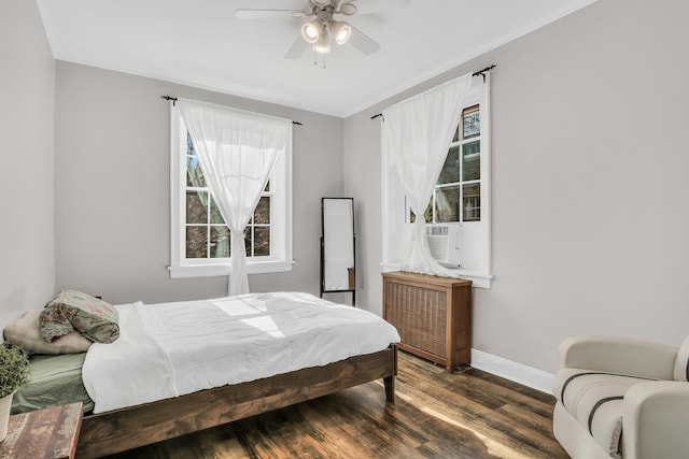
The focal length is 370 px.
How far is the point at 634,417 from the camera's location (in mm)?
1352

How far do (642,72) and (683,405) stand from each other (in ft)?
6.20

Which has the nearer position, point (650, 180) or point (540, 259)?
point (650, 180)

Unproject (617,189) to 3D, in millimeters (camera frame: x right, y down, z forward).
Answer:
(1704, -249, 2334)

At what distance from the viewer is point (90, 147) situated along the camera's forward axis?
3.35 meters

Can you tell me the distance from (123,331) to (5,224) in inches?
32.8

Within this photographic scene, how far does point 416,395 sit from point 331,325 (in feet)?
2.87

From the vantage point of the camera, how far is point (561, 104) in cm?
262

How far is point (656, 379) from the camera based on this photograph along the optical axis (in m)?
1.82

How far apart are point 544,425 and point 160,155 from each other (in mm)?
3830

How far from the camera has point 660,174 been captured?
2.15m

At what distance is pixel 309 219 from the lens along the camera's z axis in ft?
15.0

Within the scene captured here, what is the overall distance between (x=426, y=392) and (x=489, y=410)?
438 mm

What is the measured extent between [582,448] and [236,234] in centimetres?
330

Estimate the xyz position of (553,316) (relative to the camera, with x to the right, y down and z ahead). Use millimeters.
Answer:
(1493, 622, 2666)

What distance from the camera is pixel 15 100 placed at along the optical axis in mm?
1956

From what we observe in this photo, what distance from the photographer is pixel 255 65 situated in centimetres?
339

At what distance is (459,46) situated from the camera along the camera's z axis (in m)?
3.09

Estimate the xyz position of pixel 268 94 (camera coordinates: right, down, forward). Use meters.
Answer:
(-0.83, -1.48, 4.09)

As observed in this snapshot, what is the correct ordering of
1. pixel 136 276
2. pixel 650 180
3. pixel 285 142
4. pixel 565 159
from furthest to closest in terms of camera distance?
1. pixel 285 142
2. pixel 136 276
3. pixel 565 159
4. pixel 650 180

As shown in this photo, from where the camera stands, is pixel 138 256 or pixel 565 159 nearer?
pixel 565 159

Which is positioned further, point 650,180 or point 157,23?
point 157,23

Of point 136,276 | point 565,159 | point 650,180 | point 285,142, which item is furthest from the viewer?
point 285,142
